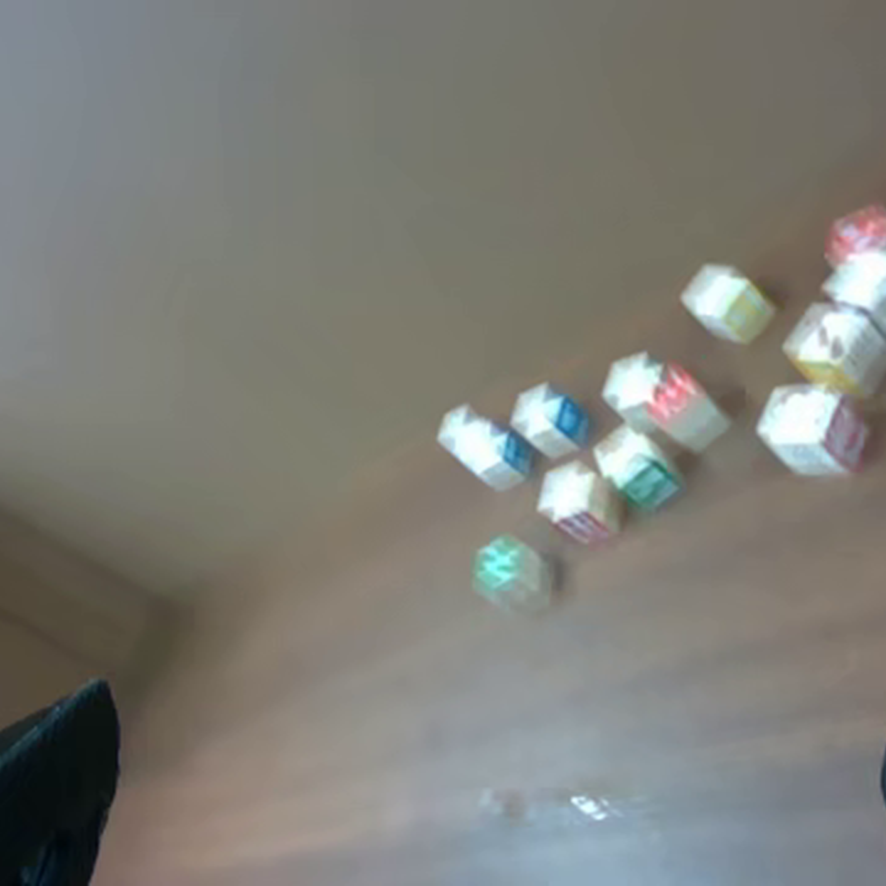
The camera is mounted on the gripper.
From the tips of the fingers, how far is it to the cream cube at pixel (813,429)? 31.9 cm.
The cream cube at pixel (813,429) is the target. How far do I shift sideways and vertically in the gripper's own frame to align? 14.5 cm to the right, then 7.9 cm down.
